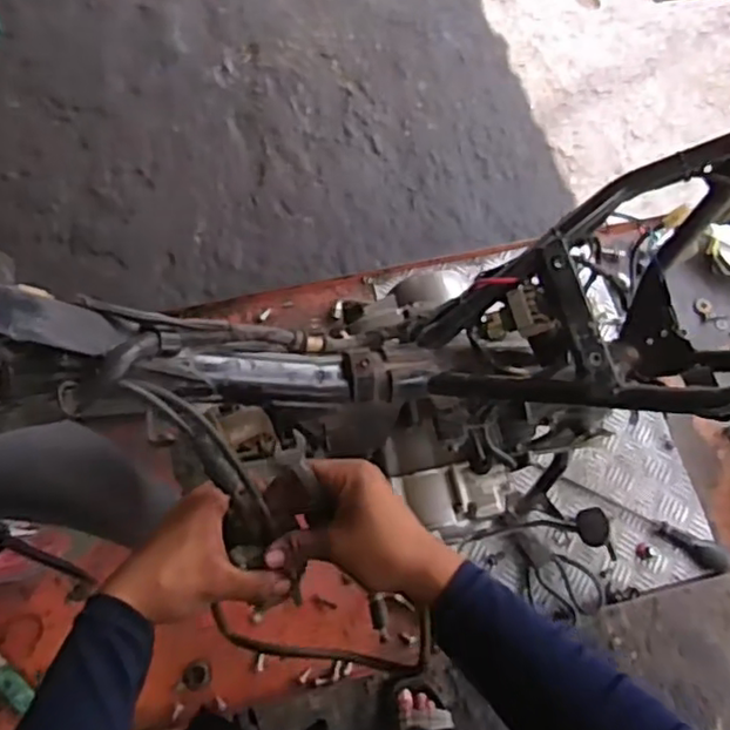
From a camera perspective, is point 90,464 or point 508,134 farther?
point 508,134

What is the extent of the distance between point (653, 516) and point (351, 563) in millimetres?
733

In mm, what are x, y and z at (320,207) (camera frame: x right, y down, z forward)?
(-113, -409, 1787)

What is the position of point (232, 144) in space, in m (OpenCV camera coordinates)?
(-0.350, -0.587, 1.831)

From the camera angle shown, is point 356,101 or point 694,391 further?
point 356,101

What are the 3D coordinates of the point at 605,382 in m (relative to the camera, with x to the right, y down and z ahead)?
(0.205, 0.012, 0.612)

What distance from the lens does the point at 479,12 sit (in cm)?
203.3

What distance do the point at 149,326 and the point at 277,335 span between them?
0.14 m

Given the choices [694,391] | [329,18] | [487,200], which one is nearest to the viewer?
[694,391]

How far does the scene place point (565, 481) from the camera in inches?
44.73

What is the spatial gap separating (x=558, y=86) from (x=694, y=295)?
975 mm

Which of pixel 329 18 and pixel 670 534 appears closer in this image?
pixel 670 534

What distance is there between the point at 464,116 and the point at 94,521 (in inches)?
60.27

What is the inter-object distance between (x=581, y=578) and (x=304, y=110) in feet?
4.57

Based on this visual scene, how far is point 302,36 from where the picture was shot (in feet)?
6.47

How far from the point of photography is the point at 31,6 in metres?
1.93

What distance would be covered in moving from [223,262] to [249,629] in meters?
0.93

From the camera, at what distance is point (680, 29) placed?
6.854 feet

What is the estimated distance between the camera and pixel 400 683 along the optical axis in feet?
4.54

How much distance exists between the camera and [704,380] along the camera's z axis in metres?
0.61

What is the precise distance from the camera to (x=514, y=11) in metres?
2.05

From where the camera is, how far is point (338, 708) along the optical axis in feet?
4.63

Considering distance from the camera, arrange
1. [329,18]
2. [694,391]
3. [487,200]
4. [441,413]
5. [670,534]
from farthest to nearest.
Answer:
[329,18] > [487,200] > [670,534] > [441,413] > [694,391]
